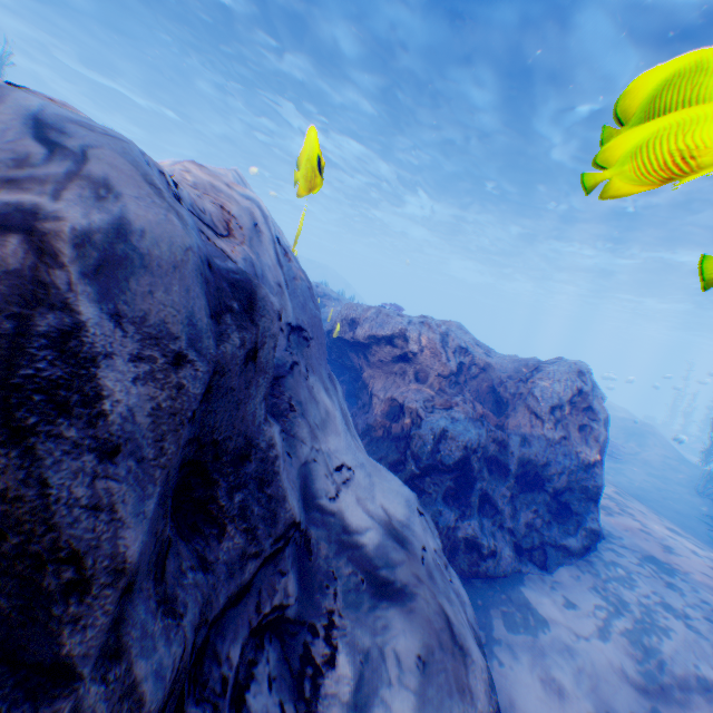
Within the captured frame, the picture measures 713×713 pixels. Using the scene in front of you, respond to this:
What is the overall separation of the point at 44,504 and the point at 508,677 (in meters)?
4.90

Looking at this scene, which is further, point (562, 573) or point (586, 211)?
point (586, 211)

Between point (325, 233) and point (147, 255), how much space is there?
2454 inches

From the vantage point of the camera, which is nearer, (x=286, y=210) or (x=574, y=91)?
(x=574, y=91)

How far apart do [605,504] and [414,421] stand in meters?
5.21

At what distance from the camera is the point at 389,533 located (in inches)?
118

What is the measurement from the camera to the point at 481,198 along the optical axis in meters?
24.7

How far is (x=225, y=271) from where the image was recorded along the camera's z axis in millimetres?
2025

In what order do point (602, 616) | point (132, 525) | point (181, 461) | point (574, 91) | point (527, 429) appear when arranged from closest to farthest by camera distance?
point (132, 525), point (181, 461), point (602, 616), point (527, 429), point (574, 91)

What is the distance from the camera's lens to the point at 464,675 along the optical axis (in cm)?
256

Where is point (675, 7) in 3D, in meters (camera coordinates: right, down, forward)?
(7.92, -8.66, 8.84)

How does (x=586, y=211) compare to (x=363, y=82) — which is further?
(x=586, y=211)

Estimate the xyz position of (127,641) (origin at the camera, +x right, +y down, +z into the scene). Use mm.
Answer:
(-773, 961, 1204)

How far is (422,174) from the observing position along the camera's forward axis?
2364 centimetres

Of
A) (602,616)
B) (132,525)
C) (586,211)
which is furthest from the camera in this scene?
(586,211)

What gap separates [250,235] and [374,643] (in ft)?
11.2

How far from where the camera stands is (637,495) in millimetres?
11906

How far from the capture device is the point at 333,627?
2.43 m

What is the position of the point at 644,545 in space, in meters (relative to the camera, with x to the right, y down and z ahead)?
(5.09, 3.34, 6.30)

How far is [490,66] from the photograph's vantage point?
12.6m

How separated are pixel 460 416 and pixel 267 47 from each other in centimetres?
1813

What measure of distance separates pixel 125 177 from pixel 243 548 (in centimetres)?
196

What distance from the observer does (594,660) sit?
13.5ft
